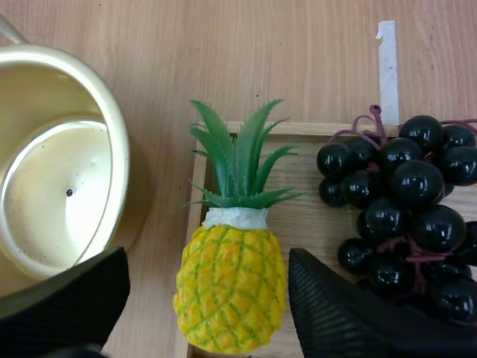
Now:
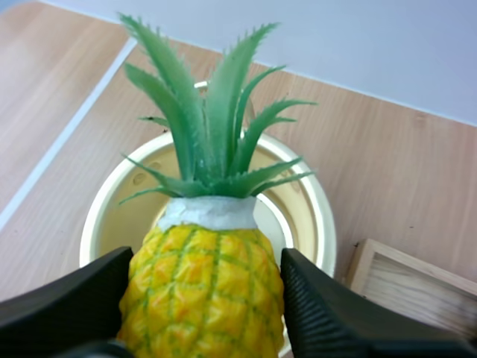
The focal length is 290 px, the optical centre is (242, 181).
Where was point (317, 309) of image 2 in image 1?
on the gripper
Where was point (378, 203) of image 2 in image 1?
[219, 85]
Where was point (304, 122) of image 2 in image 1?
[125, 30]
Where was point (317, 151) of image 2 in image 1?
[146, 55]
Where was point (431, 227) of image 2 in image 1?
[276, 88]
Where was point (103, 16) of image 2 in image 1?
out of view
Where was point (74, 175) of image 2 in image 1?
out of view
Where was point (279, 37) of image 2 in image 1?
out of view
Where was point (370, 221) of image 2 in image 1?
[215, 106]
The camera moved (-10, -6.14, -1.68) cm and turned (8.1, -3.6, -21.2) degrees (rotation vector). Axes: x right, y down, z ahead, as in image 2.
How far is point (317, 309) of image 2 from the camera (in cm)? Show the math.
Same point in image 1: it moves with the camera, so can't triangulate
Estimated depth ≈ 7.8 cm
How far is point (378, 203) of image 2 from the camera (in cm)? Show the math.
Same point in image 1: (219, 85)
Lens distortion: small
With the camera's turn undone = (219, 85) rotated by (-8.1, 3.6, 21.2) degrees = (265, 129)
Disparity in x = 265 − 378 = -113 px
Pixels from centre = 265 − 242 = 23 px
Depth = (focal length × move right − pixels from centre × move ahead) / disparity = (290 × (-10) − 23 × (-1.68)) / (-113) = (-2900 − (-38.64)) / (-113) = -2861.36 / (-113) = 25.3 cm
